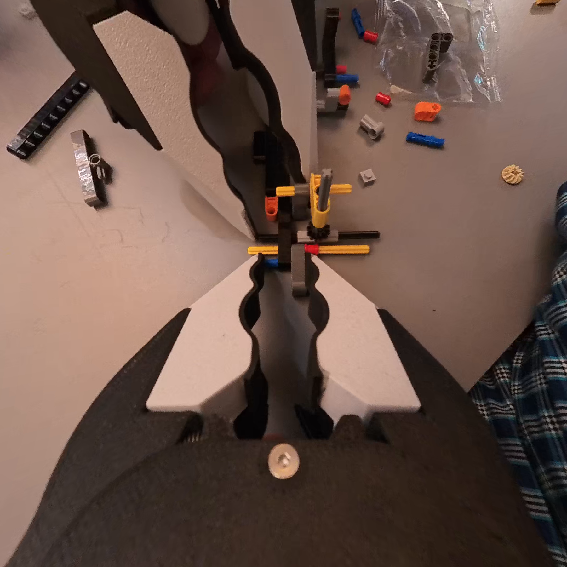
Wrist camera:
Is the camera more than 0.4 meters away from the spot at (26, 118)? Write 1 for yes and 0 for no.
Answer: 0
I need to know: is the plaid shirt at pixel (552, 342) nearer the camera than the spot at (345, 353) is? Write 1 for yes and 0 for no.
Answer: 0
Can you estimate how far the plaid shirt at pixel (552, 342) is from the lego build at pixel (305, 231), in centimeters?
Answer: 13.4 centimeters.
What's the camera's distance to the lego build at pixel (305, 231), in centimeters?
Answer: 15.0 centimeters.
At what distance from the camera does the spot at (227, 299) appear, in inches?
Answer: 3.9 inches.
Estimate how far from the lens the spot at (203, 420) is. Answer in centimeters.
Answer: 6.2 centimeters.
